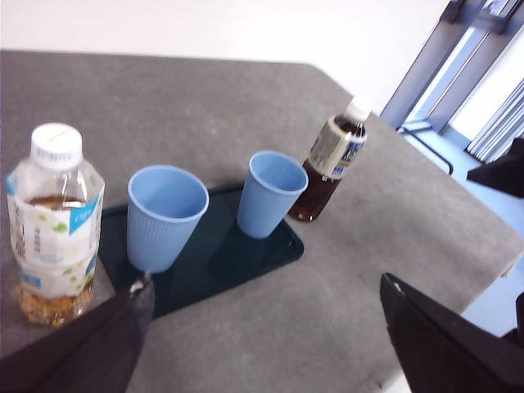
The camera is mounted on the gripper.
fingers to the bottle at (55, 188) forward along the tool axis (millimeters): 146
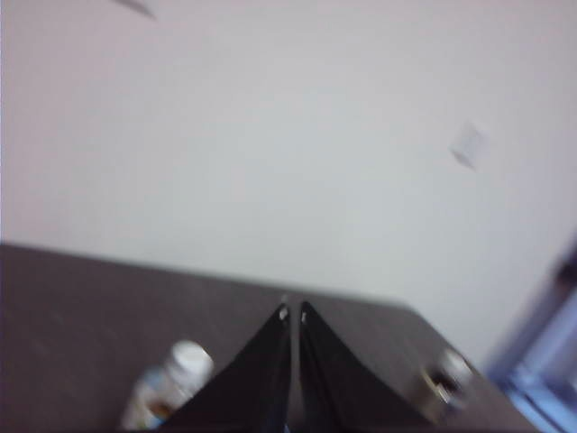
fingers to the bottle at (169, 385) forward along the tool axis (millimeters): 163
